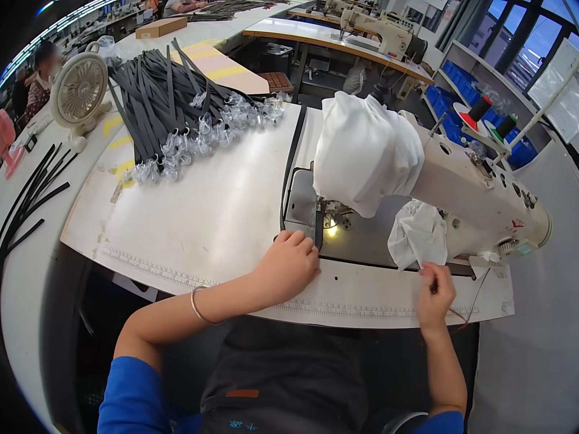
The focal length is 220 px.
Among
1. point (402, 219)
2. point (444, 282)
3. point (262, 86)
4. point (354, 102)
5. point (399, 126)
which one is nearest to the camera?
point (354, 102)

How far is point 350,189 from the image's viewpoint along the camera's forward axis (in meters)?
0.239

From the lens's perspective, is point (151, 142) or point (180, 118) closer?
point (151, 142)

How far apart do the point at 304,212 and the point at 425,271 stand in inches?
9.19

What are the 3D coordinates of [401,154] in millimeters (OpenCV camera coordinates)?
(111, -63, 196)

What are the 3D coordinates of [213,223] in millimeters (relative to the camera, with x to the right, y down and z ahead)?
(-129, 11, 365)

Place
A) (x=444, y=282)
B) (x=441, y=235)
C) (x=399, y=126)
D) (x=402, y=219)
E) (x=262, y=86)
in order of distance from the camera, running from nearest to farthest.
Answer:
(x=399, y=126) < (x=444, y=282) < (x=441, y=235) < (x=402, y=219) < (x=262, y=86)

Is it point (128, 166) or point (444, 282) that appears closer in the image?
point (444, 282)

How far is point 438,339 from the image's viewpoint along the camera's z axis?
257mm

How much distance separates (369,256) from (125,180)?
513 mm

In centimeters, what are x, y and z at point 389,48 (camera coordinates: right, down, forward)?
(57.5, -102.7, 95.7)

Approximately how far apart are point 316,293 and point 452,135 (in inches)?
79.18

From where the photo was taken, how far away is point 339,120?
0.683 feet

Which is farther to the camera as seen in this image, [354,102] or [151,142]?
[151,142]

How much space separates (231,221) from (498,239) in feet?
1.693

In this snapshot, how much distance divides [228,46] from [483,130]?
1.201m

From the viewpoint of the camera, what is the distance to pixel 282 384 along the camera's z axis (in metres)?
0.351

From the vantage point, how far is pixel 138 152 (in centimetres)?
39.2

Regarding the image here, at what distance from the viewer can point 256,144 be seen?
0.472m

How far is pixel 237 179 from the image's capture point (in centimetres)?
41.8

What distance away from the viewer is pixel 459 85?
142.0 cm

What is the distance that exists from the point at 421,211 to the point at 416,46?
1359 mm

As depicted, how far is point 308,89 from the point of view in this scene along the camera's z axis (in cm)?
161.4
